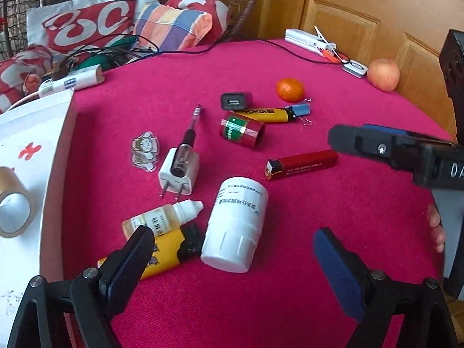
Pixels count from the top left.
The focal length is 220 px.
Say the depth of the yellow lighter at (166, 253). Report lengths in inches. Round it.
5 inches.
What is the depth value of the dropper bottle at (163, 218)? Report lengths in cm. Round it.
14 centimetres.
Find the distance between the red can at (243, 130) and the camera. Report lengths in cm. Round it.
20 centimetres.
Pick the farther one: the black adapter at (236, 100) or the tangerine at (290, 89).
The tangerine.
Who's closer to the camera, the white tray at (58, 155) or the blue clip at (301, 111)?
The white tray.
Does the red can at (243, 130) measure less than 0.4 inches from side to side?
No.
